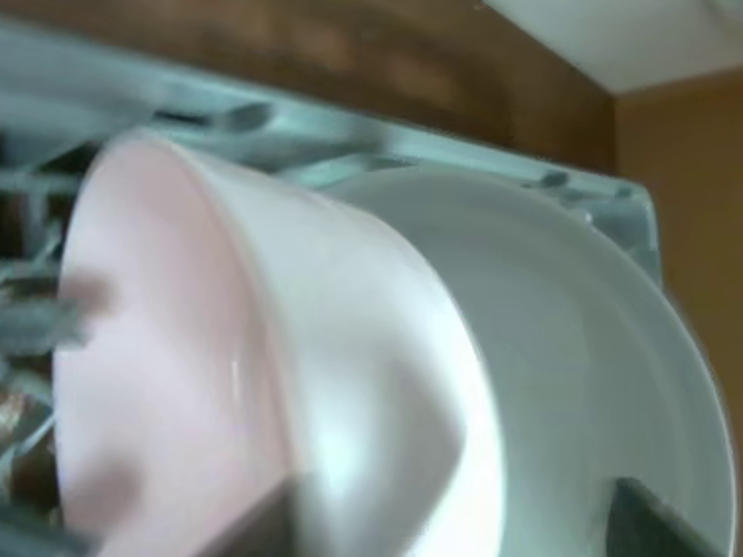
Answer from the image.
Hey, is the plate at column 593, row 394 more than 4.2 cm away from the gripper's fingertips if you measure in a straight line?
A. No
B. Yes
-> B
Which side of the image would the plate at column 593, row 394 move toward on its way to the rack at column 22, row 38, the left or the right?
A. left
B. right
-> A
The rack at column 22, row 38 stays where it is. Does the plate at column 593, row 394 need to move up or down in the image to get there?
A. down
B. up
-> B
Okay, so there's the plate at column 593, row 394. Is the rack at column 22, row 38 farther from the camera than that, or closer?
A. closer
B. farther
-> A
